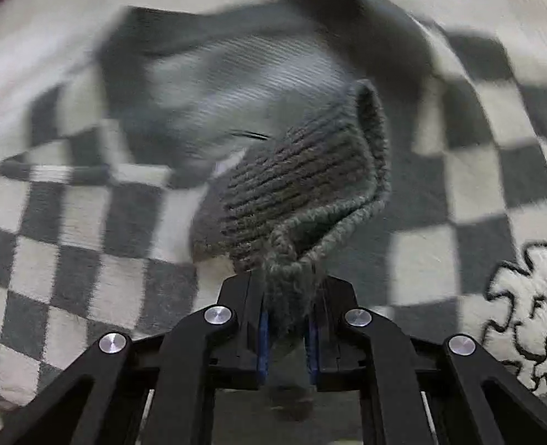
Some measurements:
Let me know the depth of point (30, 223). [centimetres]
Around 23.5cm
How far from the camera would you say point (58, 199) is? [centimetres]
Around 23.2cm
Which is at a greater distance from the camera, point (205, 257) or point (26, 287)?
Point (26, 287)
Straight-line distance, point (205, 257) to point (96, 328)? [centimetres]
Around 10.3cm
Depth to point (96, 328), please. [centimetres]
Around 20.8cm
